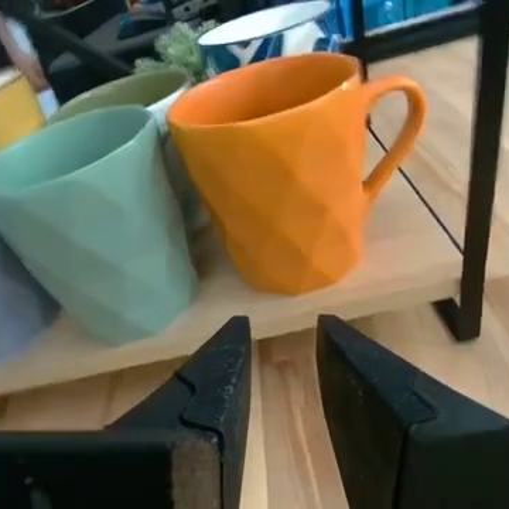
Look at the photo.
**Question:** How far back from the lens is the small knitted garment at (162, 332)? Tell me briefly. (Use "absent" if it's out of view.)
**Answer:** absent

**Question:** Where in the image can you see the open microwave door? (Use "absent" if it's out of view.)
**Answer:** absent

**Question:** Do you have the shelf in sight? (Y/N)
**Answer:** Y

